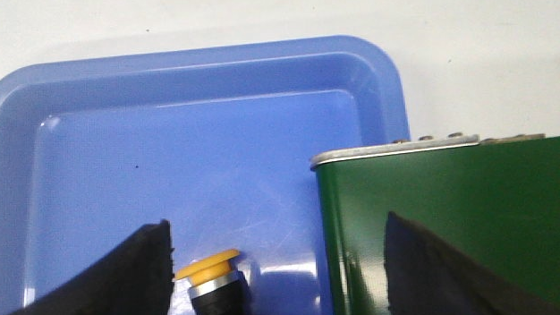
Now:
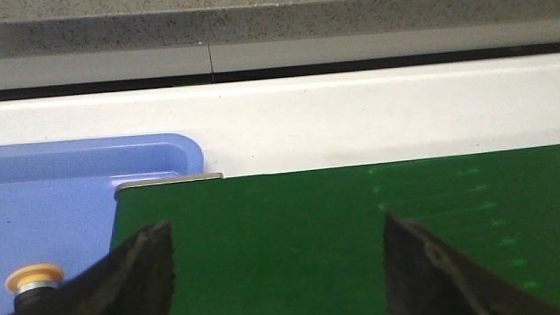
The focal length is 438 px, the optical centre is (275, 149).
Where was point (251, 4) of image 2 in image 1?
out of view
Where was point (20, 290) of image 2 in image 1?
[199, 286]
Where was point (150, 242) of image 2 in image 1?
on the gripper
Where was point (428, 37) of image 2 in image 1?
out of view
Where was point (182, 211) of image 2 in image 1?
[428, 201]
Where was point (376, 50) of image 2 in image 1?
out of view
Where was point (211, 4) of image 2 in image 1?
out of view
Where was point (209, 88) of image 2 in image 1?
out of view
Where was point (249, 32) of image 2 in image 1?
out of view
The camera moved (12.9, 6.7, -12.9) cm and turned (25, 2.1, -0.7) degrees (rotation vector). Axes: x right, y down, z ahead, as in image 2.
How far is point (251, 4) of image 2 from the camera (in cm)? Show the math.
Match in image 1: out of view, so can't triangulate
Estimated depth ≈ 43.4 cm
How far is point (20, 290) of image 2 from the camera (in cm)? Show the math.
Match in image 1: (199, 286)
Lens distortion: small
Corrected for the turn = (199, 286) rotated by (-25, -2.1, 0.7) degrees = (154, 550)
Shift in y = 550 - 290 = 260 px
Pixels from centre = 550 - 149 = 401 px
Depth = (focal length * move down - pixels from centre * move ahead) / shift = (438 * 6.7 - 401 * (-12.9)) / 260 = (2934.6 - (-5172.9)) / 260 = 8107.5 / 260 = 31.2 cm
